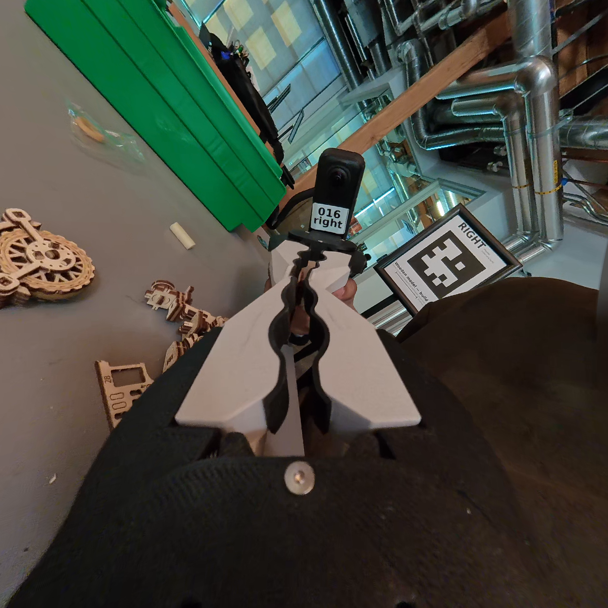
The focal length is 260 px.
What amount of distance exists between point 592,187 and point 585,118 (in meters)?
0.892

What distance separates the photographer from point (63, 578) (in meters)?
0.040

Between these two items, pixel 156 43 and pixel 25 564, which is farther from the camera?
pixel 156 43

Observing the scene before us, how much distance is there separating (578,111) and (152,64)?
3307 mm

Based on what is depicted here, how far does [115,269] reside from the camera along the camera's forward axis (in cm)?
16.3

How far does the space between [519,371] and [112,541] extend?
1.005 feet

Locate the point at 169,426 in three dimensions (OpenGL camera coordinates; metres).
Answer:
(-0.033, -0.030, -0.063)

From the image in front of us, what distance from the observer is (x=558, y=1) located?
6.162ft

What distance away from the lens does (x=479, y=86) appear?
217.7cm

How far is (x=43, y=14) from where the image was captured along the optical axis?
23.7cm

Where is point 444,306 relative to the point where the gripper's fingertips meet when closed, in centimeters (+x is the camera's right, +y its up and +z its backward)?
(20.7, -1.8, -22.4)

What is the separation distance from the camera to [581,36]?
211.9 cm

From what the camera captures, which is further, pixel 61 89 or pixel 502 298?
pixel 502 298

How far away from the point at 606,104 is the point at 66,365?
3.746 meters

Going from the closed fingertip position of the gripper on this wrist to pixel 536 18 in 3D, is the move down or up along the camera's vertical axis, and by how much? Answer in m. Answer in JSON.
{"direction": "up", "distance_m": 1.922}

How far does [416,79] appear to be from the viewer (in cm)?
312.5

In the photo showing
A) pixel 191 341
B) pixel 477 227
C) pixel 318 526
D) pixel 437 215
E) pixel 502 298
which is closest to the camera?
pixel 318 526

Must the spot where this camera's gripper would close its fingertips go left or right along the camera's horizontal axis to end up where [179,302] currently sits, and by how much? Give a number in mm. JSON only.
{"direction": "left", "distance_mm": 81}

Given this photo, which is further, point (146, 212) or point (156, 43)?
point (156, 43)

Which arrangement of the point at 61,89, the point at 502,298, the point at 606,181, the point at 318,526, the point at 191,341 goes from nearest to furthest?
the point at 318,526, the point at 191,341, the point at 61,89, the point at 502,298, the point at 606,181

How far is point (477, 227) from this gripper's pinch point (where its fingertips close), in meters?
0.801

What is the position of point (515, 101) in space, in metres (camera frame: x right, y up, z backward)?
(1.656, 1.586, -2.001)

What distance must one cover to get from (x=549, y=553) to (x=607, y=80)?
3431 mm

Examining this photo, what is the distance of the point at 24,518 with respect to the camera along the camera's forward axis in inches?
3.14

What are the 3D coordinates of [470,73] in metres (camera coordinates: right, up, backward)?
(1.473, 2.032, -2.254)

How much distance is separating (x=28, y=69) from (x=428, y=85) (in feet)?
9.931

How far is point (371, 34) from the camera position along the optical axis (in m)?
3.701
